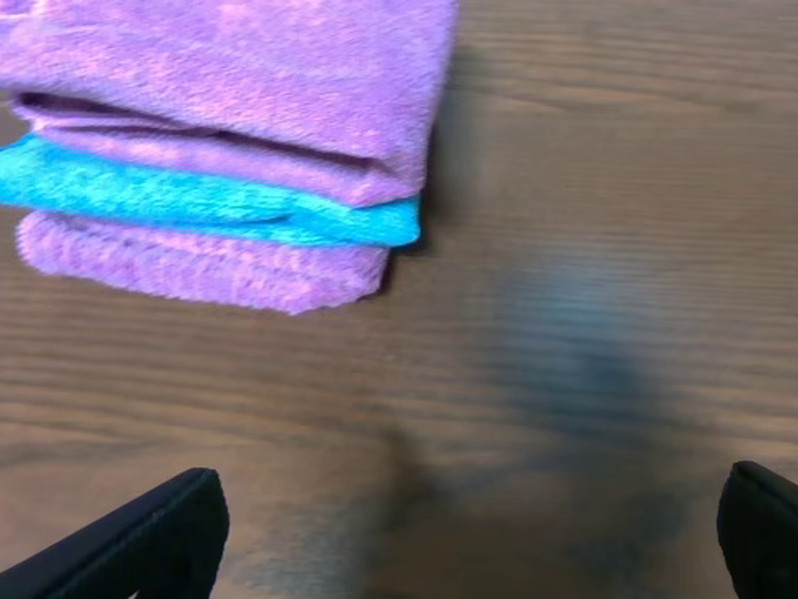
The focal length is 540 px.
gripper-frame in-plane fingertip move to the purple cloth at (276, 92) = Left 56 mm, up 57 mm.
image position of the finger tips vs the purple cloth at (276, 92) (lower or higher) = Lower.
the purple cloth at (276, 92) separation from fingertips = 130 mm.
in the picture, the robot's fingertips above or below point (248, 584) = Above.
